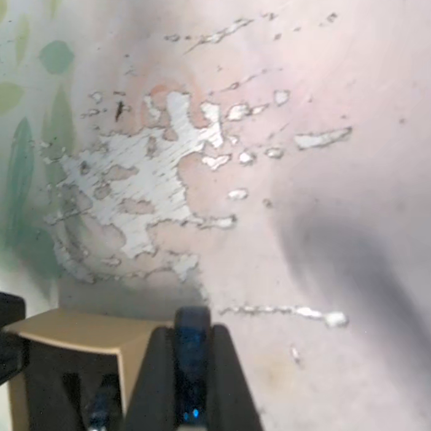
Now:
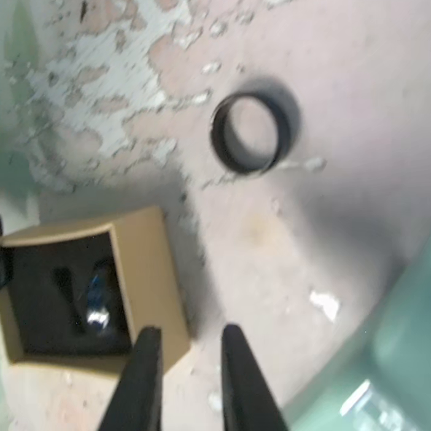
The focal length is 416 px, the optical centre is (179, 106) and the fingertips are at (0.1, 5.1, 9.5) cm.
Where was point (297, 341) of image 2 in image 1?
out of view
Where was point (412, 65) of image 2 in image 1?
out of view
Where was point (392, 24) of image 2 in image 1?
[425, 195]
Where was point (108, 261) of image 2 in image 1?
[115, 381]
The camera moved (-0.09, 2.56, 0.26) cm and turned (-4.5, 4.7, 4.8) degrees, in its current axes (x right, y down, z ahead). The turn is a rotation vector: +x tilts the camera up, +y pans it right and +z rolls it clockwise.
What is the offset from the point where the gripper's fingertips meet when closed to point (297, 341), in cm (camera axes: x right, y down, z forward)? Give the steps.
Same point in image 1: out of view, so can't triangulate
Estimated depth ≈ 12.2 cm
Right of the camera ≈ 3.4 cm
Down from the camera ≈ 6.4 cm
From the fingertips = (right, down, depth) - fingertips = (3.4, 6.4, 12.2) - (0.1, 5.1, 9.5) = (3.3, 1.3, 2.7) cm
Would the fingertips close on that exact spot? no
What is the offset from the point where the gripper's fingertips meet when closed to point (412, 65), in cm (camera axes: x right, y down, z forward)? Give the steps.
Same point in image 1: out of view, so can't triangulate
Estimated depth ≈ 9.9 cm
Right of the camera = (x - centre x) · depth / focal length = (412 - 179) · 9.9 / 416 = 5.5 cm
Down from the camera = (y - centre y) · depth / focal length = (65 - 106) · 9.9 / 416 = -1.0 cm
From the fingertips = (right, down, depth) - fingertips = (5.5, -1.0, 9.9) - (0.1, 5.1, 9.5) = (5.4, -6.1, 0.4) cm
Would the fingertips close on that exact spot? no
